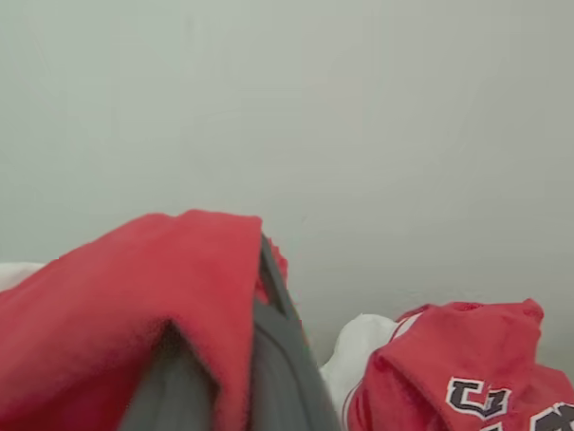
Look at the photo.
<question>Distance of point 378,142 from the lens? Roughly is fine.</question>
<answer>63 cm</answer>
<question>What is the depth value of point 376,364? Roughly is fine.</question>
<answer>31 cm</answer>
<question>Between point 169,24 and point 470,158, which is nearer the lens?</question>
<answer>point 169,24</answer>
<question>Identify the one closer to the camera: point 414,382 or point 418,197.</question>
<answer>point 414,382</answer>
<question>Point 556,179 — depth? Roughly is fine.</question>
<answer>68 cm</answer>
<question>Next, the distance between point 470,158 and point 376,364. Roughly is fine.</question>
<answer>43 cm</answer>
